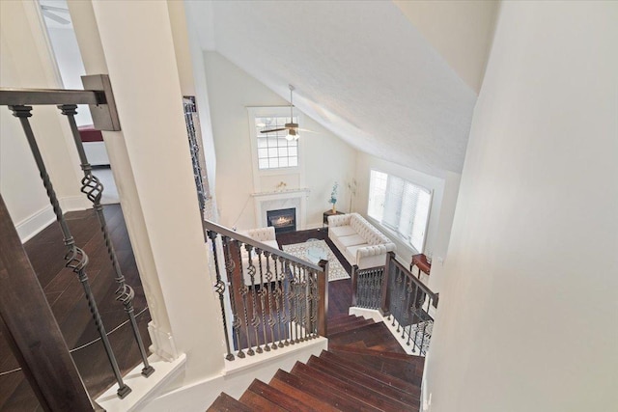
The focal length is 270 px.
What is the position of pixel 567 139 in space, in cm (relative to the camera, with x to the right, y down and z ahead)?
(55, -14, 58)

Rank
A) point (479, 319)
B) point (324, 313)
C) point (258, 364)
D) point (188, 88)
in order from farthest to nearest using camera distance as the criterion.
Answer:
point (324, 313)
point (258, 364)
point (188, 88)
point (479, 319)

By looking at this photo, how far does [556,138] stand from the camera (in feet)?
2.05

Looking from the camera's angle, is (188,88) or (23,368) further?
(188,88)

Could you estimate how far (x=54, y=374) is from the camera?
2.45 feet

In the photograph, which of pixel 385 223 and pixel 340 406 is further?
pixel 385 223

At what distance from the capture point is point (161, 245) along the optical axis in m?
1.06

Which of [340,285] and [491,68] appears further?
[340,285]

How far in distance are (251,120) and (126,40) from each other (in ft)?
21.8

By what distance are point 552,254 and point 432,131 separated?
2.47 m

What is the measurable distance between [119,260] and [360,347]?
2.60 m

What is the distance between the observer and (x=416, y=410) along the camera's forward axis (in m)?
2.08

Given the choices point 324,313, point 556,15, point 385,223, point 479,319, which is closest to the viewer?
point 556,15

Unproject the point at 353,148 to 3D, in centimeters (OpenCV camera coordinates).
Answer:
(137, -177, 838)

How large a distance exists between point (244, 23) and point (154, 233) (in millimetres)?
3093

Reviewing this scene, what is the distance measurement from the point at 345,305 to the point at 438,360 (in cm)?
372

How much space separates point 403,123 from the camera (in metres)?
3.07

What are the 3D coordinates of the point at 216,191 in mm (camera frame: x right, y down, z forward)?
(-2424, -381, 7215)

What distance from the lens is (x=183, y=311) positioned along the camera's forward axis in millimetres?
1200

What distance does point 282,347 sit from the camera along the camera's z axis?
84.9 inches

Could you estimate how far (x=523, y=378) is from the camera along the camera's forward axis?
0.66 m

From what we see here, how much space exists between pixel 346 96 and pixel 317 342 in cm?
279

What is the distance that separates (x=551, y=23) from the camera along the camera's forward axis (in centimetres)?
71
